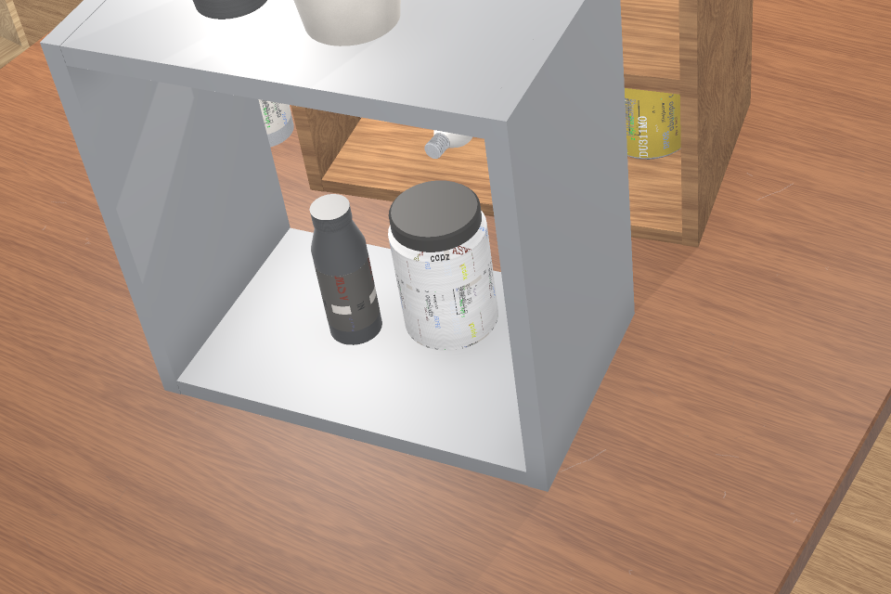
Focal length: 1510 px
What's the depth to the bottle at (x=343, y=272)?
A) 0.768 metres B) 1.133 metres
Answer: B
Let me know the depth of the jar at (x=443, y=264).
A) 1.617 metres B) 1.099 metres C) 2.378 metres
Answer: B
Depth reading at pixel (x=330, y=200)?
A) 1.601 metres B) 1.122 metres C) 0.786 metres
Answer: B
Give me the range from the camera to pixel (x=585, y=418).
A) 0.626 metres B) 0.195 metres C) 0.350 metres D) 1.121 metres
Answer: D
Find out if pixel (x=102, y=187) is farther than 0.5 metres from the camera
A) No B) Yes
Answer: B
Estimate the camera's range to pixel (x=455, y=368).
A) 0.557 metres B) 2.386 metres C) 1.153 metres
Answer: C
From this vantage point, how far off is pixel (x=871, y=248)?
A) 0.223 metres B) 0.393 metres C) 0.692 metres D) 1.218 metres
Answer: D
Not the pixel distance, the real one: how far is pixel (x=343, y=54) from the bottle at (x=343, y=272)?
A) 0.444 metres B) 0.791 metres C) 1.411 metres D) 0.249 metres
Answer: D
